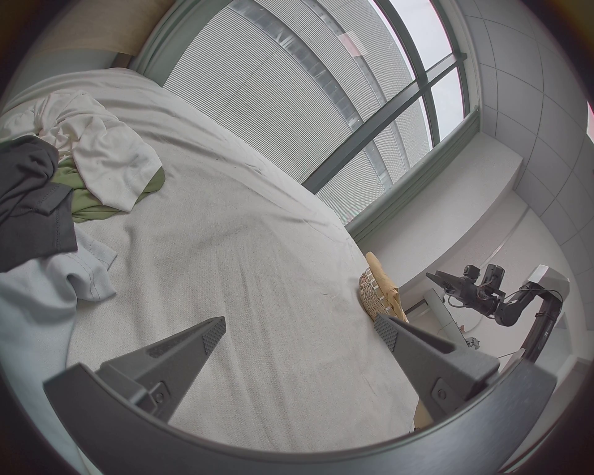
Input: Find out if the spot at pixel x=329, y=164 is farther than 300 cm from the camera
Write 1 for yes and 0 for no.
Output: 0
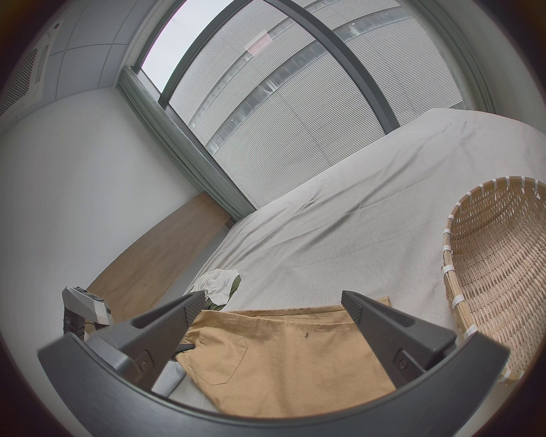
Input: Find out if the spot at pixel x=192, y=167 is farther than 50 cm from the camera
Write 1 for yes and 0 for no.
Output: 1
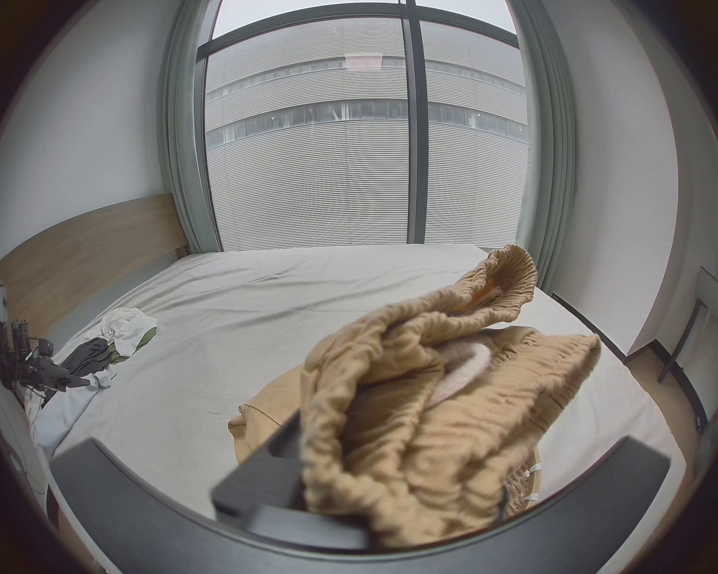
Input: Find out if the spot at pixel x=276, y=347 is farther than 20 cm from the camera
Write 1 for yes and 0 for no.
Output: 1
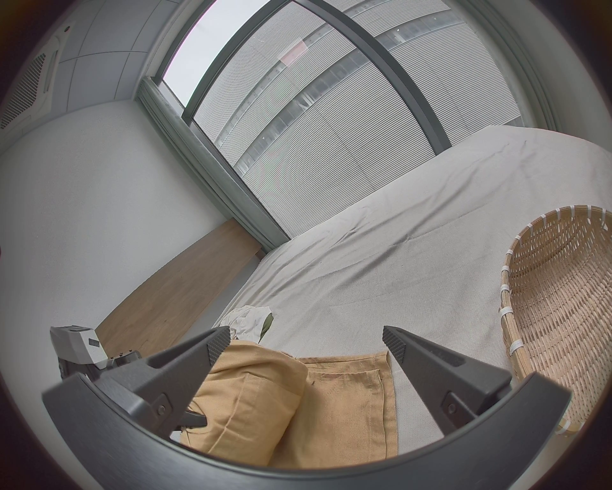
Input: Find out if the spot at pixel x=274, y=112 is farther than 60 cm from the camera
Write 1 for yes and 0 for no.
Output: 1
